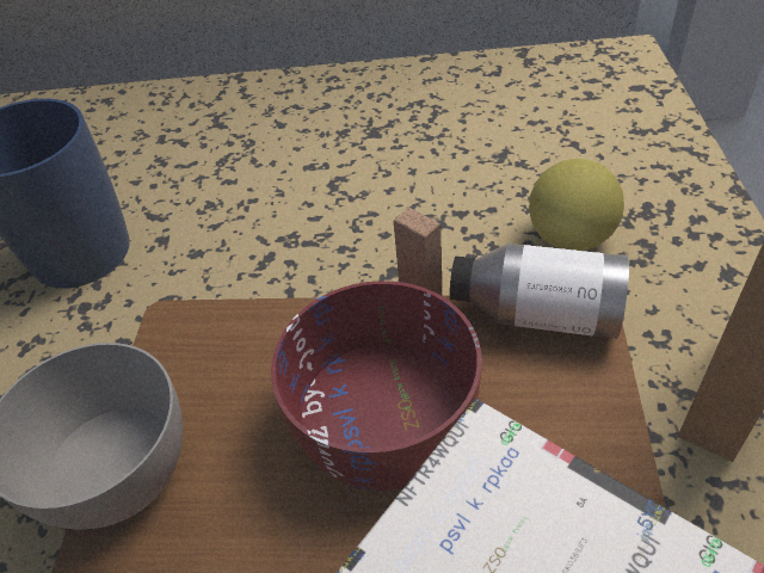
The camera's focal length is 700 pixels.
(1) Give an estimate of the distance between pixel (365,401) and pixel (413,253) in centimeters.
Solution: 10.1
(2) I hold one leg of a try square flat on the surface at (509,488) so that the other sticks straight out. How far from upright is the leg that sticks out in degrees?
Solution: 0
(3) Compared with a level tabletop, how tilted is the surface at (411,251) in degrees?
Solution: 90
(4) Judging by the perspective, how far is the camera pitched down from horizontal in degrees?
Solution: 47
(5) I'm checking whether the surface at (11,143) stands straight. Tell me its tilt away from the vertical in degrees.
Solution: 1
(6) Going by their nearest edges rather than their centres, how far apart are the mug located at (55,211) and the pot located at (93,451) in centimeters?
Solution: 11.3
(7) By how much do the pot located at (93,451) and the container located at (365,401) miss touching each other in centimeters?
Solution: 5.6
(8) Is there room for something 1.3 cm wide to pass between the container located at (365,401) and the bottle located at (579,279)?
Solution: Yes
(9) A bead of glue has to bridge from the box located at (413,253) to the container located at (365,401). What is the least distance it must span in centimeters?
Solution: 2.8
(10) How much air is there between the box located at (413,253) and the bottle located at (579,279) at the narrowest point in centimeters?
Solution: 0.9
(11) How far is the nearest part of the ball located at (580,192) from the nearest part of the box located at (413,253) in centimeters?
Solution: 8.1
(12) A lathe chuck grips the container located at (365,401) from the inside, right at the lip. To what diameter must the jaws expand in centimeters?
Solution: 11.5
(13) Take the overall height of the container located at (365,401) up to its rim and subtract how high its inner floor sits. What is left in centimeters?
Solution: 5.3
